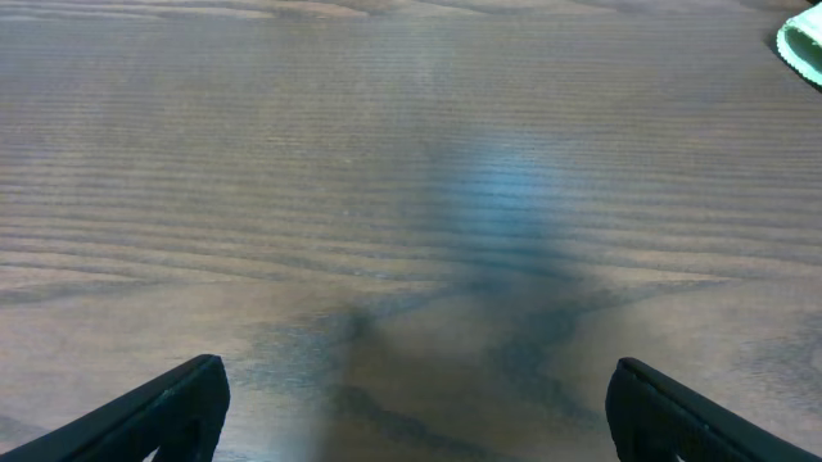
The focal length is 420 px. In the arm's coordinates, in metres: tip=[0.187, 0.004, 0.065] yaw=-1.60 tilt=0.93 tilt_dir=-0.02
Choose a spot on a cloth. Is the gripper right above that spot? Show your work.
Cloth: at (802, 48)
Spot straight below the gripper: (414, 407)
Offset right in the image ≈ 0.225 m
Offset up in the image ≈ 0.193 m
Image right, in the arm's axes = (cos(yaw), sin(yaw)) = (cos(-1.60), sin(-1.60)) = (-0.029, -1.000)
Image up, in the arm's axes = (-sin(yaw), cos(yaw)) = (1.000, -0.029)
Move = offset right × image right + offset up × image up = 0.225 × (-0.029, -1.000) + 0.193 × (1.000, -0.029) = (0.186, -0.231) m
New position = tip + move = (0.187, 0.004) + (0.186, -0.231) = (0.373, -0.227) m
Length of the move = √(0.186² + (-0.231)²) = 0.297 m
Lined up (within 0.02 m)? 0.297 ≥ 0.02, so no
